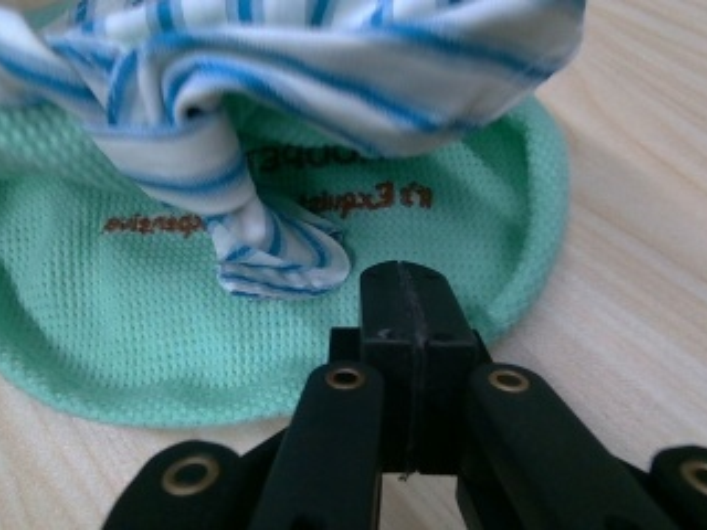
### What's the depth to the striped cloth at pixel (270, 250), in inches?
3.8in

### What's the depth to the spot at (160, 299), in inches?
4.3in

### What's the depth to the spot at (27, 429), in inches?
4.9in

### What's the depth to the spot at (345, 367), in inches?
2.8in

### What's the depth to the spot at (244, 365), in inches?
4.0in

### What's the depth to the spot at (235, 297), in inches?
4.2in

